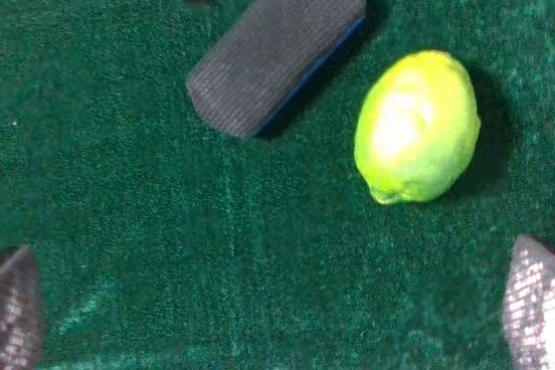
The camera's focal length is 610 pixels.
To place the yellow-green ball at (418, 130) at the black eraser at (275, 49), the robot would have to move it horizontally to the left in the image.
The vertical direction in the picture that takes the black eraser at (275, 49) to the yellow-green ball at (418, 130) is down.
